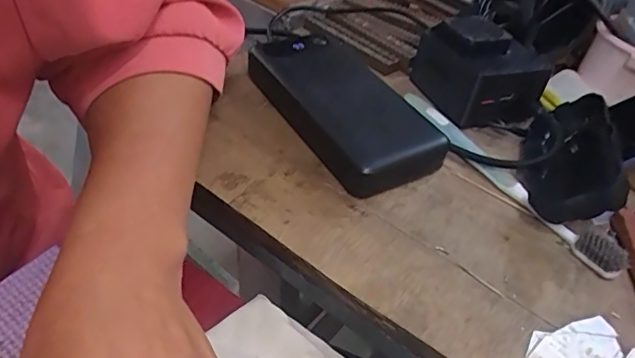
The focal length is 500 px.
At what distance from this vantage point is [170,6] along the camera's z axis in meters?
0.277

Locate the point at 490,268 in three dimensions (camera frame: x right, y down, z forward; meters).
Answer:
(0.094, 0.049, 0.273)

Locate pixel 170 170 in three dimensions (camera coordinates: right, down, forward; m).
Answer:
(-0.072, -0.004, 0.244)

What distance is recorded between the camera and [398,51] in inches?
16.54

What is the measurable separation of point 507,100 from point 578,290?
14.8 cm

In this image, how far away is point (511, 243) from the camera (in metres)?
0.289

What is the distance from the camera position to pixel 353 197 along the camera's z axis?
11.80 inches

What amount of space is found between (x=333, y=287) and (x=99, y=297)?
11.7 centimetres

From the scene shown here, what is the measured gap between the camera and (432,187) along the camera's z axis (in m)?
0.315

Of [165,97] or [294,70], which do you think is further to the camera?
[294,70]

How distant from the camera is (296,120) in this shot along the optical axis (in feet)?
1.105

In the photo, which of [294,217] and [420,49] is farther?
[420,49]

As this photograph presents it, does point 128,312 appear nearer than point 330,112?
Yes

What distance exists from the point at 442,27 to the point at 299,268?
0.218 meters

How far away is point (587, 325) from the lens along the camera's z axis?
242 mm

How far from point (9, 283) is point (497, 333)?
0.812 feet

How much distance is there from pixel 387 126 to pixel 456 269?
9.3 cm

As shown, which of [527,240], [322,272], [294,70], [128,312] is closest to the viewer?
[128,312]

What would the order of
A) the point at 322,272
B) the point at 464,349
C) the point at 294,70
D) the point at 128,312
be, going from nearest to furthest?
the point at 128,312 → the point at 464,349 → the point at 322,272 → the point at 294,70

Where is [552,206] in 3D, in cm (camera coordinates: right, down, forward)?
(13.6, 1.6, 28.9)

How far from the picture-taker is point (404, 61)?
420 millimetres

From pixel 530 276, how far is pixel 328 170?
0.131 metres

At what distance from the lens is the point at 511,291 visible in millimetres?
262
